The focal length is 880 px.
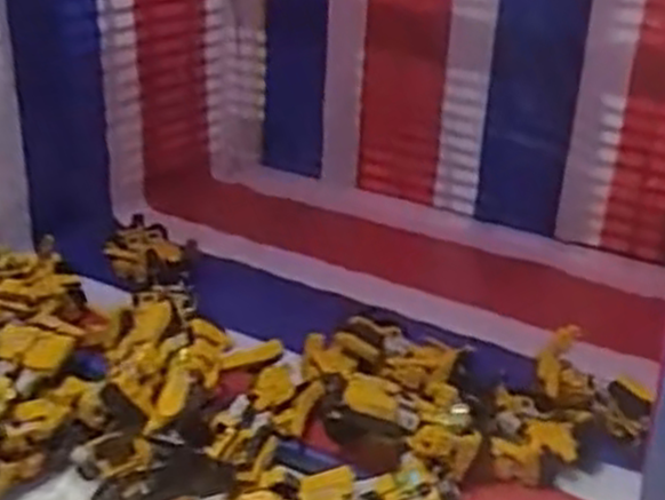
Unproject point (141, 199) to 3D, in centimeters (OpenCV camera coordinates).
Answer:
(-20.3, -5.6, 98.8)

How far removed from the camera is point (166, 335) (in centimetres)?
64.3

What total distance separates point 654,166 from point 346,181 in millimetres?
345

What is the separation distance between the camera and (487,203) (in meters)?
0.928

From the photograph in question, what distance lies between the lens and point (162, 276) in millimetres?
804

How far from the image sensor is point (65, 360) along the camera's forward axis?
65.6 cm

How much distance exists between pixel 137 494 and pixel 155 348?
0.098m

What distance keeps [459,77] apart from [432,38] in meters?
0.049

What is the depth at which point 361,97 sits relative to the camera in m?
0.961

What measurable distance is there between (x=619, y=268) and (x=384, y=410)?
37.2cm

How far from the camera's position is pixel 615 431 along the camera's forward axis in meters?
0.646

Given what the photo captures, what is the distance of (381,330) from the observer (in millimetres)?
698

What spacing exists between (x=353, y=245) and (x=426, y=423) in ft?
1.266

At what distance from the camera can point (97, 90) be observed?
0.840 meters

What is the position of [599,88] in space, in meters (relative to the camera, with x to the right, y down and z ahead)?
(0.257, -0.155, 0.812)

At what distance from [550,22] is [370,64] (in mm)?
201

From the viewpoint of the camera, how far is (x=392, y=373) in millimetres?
663

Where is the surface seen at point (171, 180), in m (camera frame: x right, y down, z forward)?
(-0.170, -0.077, 0.982)
